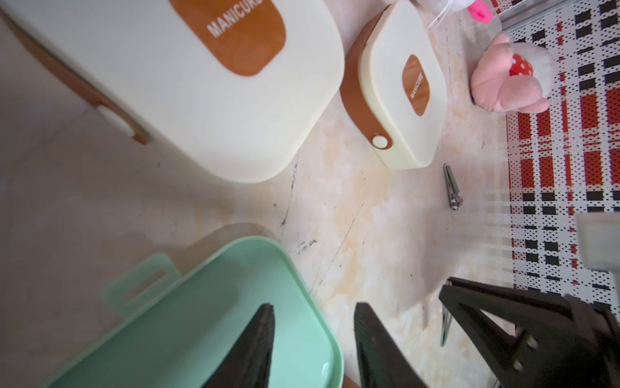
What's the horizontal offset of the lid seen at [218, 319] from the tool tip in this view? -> left by 42 mm
